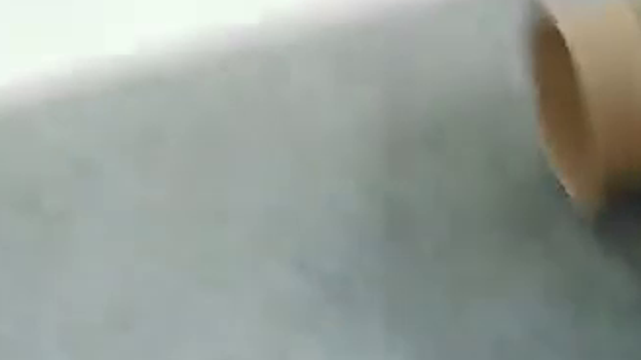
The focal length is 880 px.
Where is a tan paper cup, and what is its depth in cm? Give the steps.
Pixel: (591, 57)
Endpoints: (586, 6), (610, 201)
Size in the image = √((610 - 586)² + (201 - 6)²) = 196 px
True size ≈ 7.0 cm
Depth = focal length · true size / size in the image = 880 · 7.0 / 196 = 31.4 cm
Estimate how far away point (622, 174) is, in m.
0.32
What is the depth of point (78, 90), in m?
0.51
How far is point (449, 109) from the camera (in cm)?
38.9
